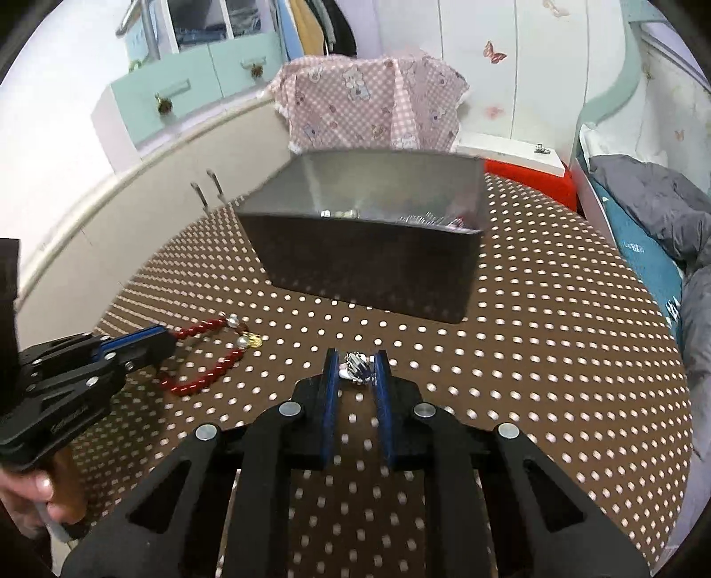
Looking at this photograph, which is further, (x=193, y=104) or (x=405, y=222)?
(x=193, y=104)

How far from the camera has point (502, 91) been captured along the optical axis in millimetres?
989

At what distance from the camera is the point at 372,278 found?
0.502 ft

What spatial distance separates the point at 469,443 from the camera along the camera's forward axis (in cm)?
6.8

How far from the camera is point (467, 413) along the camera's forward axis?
0.394ft

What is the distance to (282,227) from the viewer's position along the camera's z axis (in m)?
0.148

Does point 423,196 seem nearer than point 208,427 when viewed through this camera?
No

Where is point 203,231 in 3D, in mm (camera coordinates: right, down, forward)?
(-174, -68, 279)

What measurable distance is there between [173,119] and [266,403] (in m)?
0.901

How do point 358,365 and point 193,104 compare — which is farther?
point 193,104

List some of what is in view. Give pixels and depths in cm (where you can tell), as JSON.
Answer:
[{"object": "small silver ring", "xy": [357, 368]}, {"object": "dark open box", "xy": [369, 248], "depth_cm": 13.7}]

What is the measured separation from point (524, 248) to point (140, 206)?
799 mm

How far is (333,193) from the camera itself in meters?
0.229

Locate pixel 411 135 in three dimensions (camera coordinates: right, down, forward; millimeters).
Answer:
(177, -477, 744)

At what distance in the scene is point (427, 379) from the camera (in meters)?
0.137

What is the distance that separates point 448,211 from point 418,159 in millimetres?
48

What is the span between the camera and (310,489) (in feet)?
0.348
